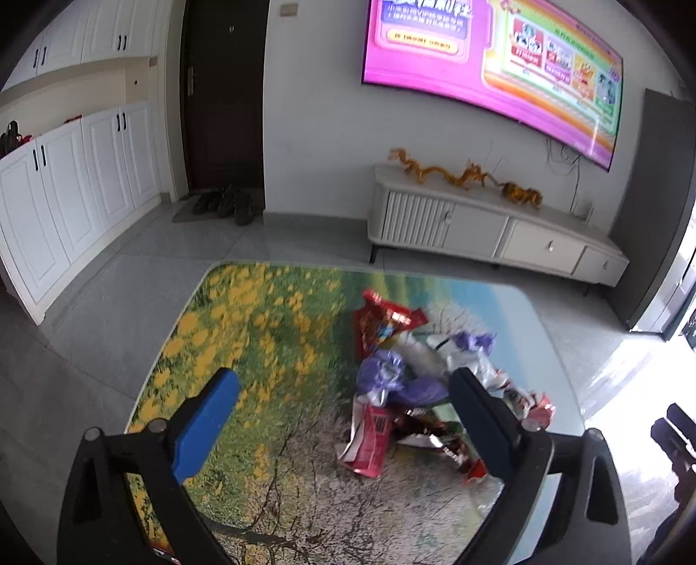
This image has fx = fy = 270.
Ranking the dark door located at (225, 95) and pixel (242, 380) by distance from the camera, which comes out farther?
Farther: the dark door located at (225, 95)
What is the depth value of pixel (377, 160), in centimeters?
The camera is 119.6cm from pixel (377, 160).
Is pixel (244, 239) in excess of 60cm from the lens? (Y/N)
Y.
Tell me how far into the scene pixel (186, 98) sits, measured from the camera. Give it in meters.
The depth is 1.426m.
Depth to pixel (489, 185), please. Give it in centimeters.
About 116.1cm from the camera.
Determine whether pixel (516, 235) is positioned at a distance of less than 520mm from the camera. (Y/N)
N.
